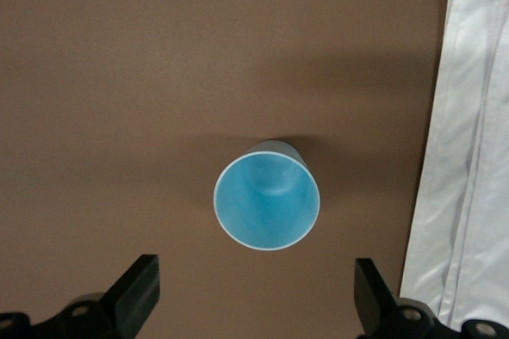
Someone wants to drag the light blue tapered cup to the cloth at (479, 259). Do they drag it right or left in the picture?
right
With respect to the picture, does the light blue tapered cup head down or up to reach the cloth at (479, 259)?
down
